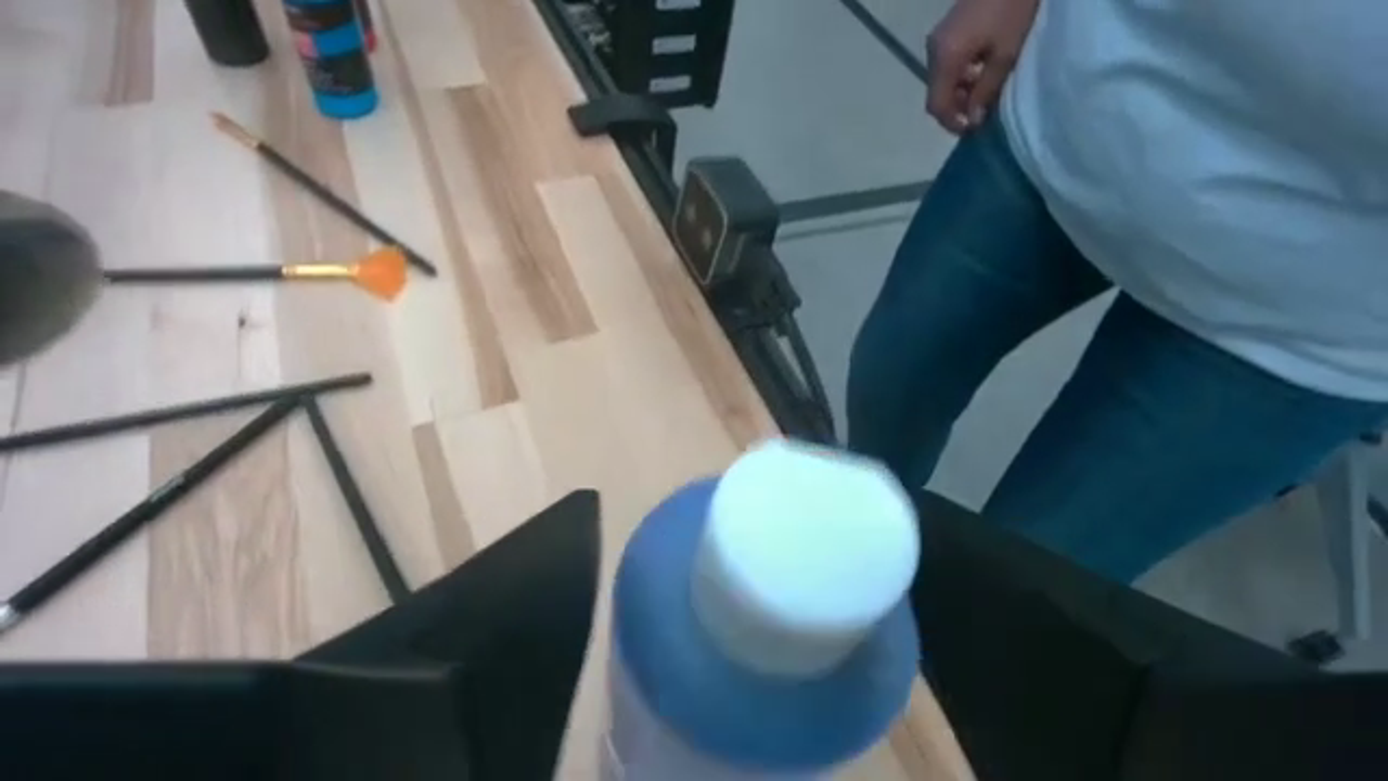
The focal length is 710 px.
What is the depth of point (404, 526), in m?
0.26
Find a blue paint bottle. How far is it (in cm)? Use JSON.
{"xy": [330, 33], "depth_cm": 35.9}
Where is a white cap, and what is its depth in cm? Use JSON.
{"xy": [807, 556], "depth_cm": 8.9}
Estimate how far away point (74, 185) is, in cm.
33.5
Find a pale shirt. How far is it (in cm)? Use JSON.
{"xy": [1198, 107], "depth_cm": 35.3}
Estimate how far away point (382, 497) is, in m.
0.26
